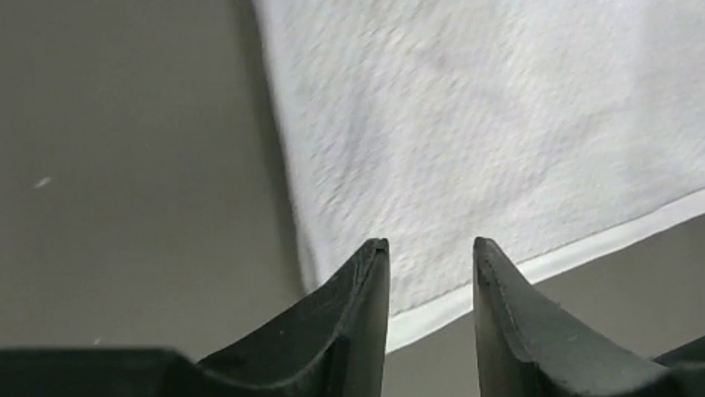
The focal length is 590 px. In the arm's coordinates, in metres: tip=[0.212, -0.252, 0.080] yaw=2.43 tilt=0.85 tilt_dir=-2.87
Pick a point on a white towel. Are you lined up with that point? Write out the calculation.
White towel: pixel (493, 42)
Where the gripper would land if it went straight down: (330, 202)
Offset right in the image ≈ 0.066 m
Offset up in the image ≈ 0.055 m
Image right, in the arm's axes = (cos(yaw), sin(yaw)) = (cos(2.43), sin(2.43)) = (-0.757, 0.653)
Image up, in the arm's axes = (-sin(yaw), cos(yaw)) = (-0.653, -0.757)
Move = offset right * image right + offset up * image up = 0.066 * (-0.757, 0.653) + 0.055 * (-0.653, -0.757) = (-0.086, 0.001) m
New position = tip + move = (0.212, -0.252) + (-0.086, 0.001) = (0.126, -0.251) m
Length of the move = sqrt((-0.086)^2 + 0.001^2) = 0.086 m
Lined up (within 0.02 m)? 0.086 >= 0.02, so no
